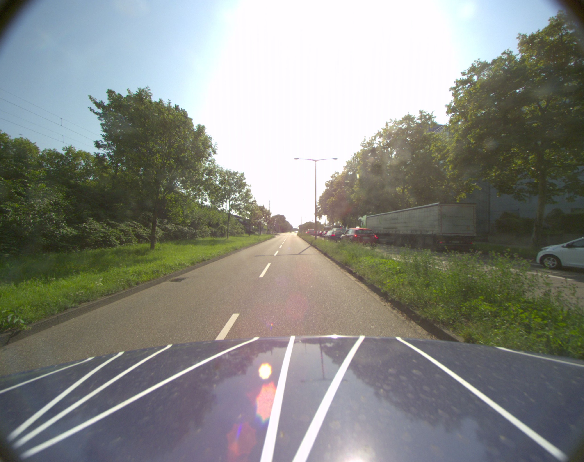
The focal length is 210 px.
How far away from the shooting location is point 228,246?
54.8 feet

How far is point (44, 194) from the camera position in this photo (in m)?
9.80

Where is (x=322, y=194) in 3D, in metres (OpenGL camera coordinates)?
(8.71, 11.33, -60.13)

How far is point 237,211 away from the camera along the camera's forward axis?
27.8 metres

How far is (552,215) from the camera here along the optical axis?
21.4m

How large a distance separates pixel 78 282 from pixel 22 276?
99.4 inches

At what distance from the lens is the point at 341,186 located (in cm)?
4260

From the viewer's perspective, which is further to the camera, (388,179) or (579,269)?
(388,179)

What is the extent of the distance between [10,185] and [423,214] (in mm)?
23720

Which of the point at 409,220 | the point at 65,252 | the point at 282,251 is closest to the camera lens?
the point at 65,252

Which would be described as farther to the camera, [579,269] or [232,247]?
[232,247]

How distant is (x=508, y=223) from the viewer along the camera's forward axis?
74.5ft

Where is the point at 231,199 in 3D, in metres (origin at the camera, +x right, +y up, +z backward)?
(-8.61, 4.77, -28.67)

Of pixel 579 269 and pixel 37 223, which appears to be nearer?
pixel 579 269

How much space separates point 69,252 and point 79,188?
7.33 meters

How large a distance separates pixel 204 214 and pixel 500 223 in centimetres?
3540

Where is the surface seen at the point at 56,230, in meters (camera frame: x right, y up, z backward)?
(-11.35, 0.15, -9.84)

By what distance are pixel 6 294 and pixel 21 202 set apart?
28.9ft

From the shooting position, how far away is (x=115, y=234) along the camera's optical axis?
1285 cm

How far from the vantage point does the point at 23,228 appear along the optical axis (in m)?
8.69

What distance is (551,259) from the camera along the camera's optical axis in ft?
26.8

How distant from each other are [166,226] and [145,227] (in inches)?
89.8

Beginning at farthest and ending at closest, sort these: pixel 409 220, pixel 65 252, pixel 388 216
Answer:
pixel 388 216 → pixel 409 220 → pixel 65 252
